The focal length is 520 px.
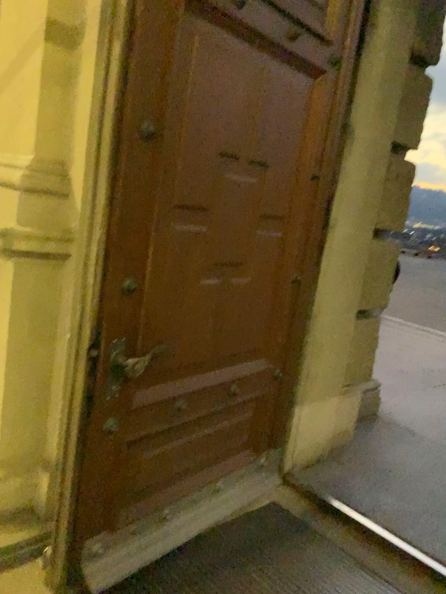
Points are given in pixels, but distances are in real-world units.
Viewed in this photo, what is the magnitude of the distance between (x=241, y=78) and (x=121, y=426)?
139 cm

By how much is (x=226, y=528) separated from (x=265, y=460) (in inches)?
18.6

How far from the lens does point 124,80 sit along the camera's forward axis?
5.22 ft

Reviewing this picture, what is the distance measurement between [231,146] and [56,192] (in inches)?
31.7

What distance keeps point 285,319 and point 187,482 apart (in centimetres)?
92

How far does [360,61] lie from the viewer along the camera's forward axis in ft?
8.50

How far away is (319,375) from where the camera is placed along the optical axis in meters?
3.05

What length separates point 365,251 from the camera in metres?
3.07

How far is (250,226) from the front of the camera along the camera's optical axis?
2.27 meters

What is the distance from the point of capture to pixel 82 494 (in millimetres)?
1880

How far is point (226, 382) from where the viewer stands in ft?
7.89

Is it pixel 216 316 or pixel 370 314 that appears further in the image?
pixel 370 314

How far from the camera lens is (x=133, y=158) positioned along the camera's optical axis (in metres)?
1.67

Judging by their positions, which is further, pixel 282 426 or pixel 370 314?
pixel 370 314

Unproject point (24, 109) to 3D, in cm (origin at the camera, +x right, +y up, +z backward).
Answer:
(-88, 83, -228)

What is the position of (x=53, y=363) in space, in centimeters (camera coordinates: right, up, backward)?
(-80, -31, -243)

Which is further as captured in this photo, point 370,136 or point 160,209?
point 370,136

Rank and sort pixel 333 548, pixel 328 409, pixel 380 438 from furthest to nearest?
pixel 380 438, pixel 328 409, pixel 333 548

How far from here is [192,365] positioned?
2.18m

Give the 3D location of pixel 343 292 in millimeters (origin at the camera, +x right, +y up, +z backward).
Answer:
(694, 26, -2983)

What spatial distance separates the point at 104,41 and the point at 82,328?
1116mm

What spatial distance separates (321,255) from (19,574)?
2.00 meters

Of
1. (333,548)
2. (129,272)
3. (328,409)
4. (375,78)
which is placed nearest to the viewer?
(129,272)
